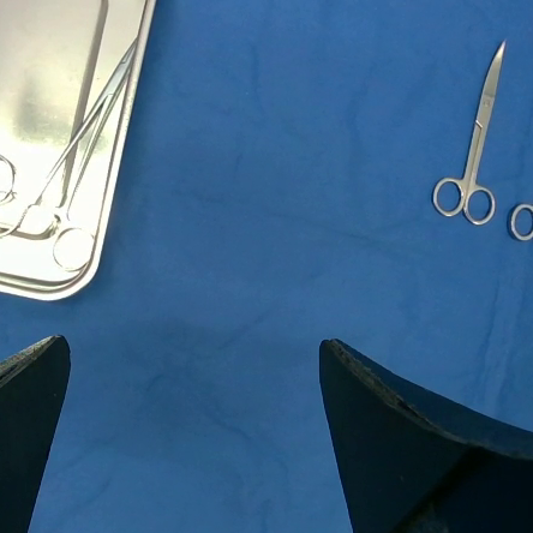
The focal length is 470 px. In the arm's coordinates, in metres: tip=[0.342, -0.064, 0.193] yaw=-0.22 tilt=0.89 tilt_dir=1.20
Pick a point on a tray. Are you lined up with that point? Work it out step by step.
Tray: at (30, 65)
Spot straight below the gripper: (160, 316)
Error right in the picture ≈ -0.085 m
Error up in the picture ≈ 0.160 m
Picture right, in the arm's axes = (cos(yaw), sin(yaw)) = (cos(-0.22), sin(-0.22)) = (0.976, -0.218)
Picture up, in the arm's axes = (-sin(yaw), cos(yaw)) = (0.218, 0.976)
Move = error right × picture right + error up × picture up = -0.085 × (0.976, -0.218) + 0.160 × (0.218, 0.976) = (-0.048, 0.175) m
Target = tip + move = (0.342, -0.064) + (-0.048, 0.175) = (0.294, 0.111) m
Distance to move = √((-0.048)² + 0.175²) = 0.181 m
Lined up (within 0.02 m)? 0.181 ≥ 0.02, so no
